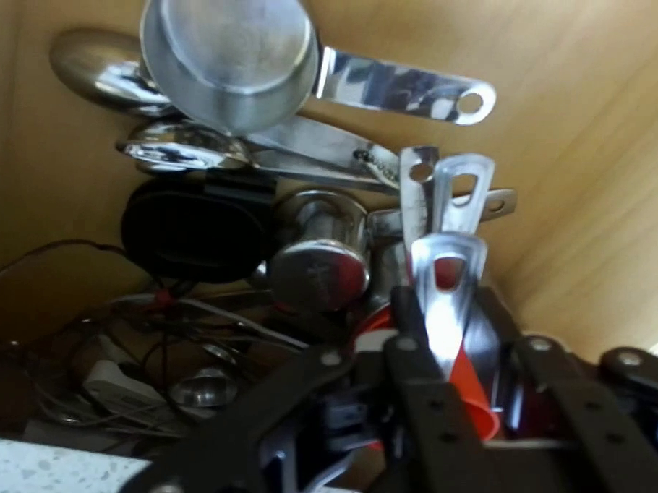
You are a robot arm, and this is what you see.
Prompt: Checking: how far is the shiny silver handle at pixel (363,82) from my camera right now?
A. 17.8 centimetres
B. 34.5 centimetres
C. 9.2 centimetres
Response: A

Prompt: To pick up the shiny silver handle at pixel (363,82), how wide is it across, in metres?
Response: 0.016 metres

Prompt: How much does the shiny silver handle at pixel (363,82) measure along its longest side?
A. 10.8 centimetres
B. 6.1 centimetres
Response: B

